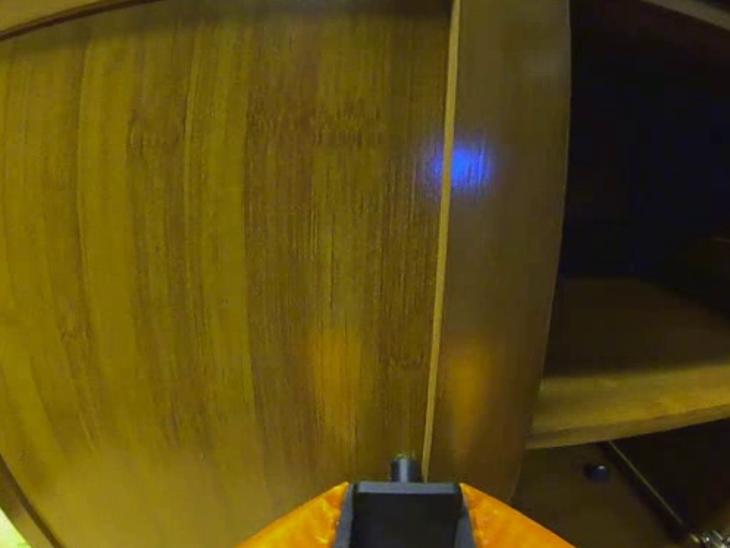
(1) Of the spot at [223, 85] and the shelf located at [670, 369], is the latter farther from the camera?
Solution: yep
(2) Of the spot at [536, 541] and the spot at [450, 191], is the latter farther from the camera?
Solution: yep
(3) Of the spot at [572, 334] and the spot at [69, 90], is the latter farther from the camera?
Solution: nope
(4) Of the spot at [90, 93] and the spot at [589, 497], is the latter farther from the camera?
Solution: yep
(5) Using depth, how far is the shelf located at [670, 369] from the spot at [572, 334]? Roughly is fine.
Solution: 8 centimeters
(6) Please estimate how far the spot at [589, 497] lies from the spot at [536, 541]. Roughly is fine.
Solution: 47 centimeters
